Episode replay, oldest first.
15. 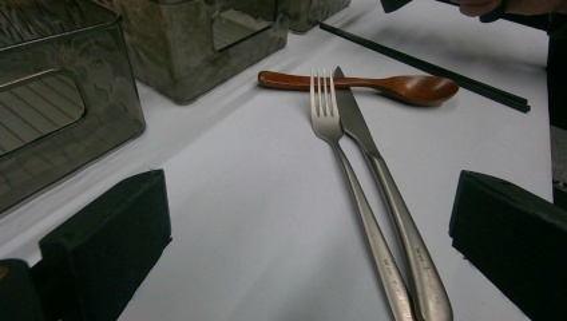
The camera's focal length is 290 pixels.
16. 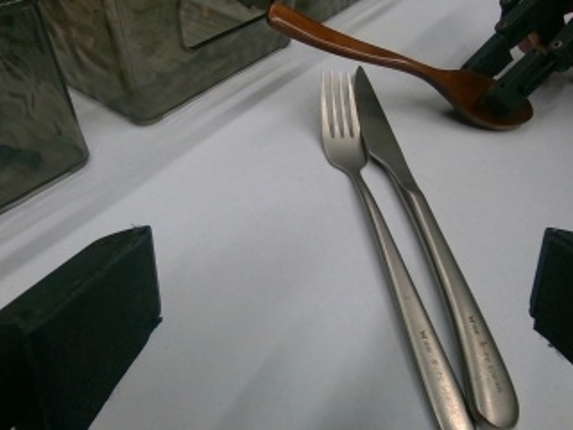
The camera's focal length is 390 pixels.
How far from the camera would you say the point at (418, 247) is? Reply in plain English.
177mm.

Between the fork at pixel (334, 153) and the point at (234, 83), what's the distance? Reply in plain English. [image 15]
I'd say 112mm.

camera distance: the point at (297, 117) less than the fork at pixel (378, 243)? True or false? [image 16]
False.

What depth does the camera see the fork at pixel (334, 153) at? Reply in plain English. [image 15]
Maybe 212mm.

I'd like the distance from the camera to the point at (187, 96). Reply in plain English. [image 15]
The camera is 226mm from the point at (187, 96).

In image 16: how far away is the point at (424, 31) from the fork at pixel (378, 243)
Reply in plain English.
roughly 257mm

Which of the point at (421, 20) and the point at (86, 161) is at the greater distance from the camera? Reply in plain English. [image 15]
The point at (421, 20) is further.

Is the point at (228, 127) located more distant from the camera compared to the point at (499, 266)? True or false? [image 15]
True.

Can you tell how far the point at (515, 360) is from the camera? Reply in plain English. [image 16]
144mm, roughly.

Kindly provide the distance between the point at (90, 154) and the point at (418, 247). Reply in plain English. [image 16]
171mm or so.

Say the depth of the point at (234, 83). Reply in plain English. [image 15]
It's 257mm away.

